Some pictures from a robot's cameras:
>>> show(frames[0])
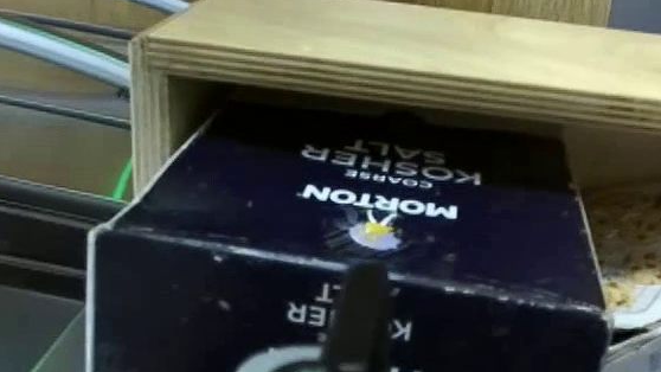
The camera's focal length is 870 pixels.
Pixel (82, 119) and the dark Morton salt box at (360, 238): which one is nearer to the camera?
the dark Morton salt box at (360, 238)
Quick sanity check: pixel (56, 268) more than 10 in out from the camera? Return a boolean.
true
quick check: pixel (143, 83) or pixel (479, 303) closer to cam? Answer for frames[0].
pixel (479, 303)
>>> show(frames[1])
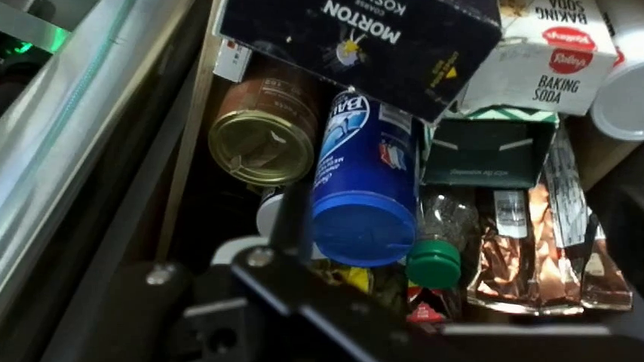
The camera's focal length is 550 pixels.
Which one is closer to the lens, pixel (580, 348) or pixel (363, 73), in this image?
pixel (580, 348)
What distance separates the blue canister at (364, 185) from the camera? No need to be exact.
13 in
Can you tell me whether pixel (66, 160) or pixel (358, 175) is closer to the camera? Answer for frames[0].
pixel (358, 175)
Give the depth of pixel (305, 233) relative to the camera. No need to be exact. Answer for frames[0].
9 in
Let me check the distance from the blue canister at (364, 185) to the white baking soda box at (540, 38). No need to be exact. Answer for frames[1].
5 in
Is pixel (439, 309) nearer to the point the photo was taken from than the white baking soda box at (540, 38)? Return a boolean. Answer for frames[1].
false
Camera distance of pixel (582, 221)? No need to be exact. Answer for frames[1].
16 in
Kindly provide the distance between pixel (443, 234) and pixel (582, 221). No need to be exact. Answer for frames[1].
4 in
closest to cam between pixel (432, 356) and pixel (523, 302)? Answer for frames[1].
pixel (432, 356)
